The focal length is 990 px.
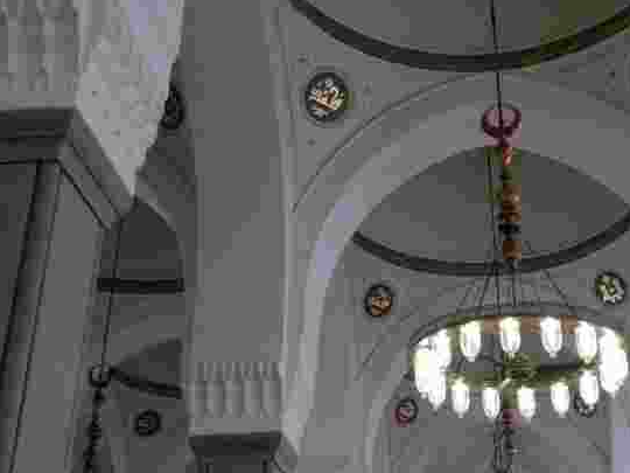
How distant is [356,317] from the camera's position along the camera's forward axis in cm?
1044

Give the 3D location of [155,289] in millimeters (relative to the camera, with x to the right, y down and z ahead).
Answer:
(-1766, 589, 11234)

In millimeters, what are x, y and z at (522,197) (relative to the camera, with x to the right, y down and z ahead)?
(2136, -399, 10056)

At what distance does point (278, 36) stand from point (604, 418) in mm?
8270

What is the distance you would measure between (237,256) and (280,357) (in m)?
0.83

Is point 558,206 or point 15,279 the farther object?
point 558,206

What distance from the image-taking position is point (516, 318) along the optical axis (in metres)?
6.63

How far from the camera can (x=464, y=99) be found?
783 cm

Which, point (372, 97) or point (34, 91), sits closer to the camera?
point (34, 91)

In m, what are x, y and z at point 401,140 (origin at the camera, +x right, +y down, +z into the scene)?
(0.68, -0.75, 7.75)

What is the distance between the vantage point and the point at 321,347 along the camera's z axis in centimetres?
1026

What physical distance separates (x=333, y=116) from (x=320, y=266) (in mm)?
1160

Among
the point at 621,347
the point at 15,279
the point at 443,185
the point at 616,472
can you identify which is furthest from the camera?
the point at 616,472

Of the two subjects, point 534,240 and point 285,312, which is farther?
point 534,240

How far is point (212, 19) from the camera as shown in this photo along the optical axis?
6.70 metres

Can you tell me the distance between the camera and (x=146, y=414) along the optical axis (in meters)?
13.7

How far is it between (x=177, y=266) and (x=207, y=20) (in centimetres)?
482

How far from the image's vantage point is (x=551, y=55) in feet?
25.2

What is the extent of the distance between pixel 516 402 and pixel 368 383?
2.41 meters

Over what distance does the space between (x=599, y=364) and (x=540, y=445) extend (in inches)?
348

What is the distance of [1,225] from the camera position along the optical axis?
338 centimetres

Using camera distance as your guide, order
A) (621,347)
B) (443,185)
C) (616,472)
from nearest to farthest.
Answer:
1. (621,347)
2. (443,185)
3. (616,472)

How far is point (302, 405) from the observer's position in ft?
23.0
